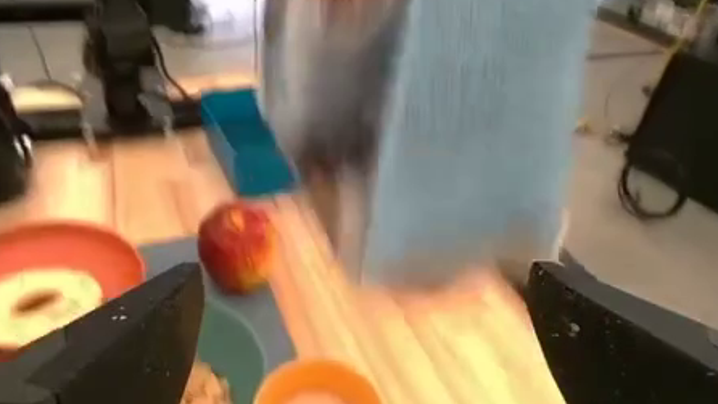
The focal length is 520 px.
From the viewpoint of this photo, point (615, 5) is 4.31 metres away.
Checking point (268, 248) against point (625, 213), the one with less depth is point (268, 248).
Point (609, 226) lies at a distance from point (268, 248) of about 1.96 metres.
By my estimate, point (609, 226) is 2.12 metres from the camera.
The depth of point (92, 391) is 0.06 metres.
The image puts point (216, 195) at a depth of 0.64 metres.
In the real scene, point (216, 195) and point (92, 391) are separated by 0.60 metres, point to point.
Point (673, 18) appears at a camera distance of 3.86 metres.
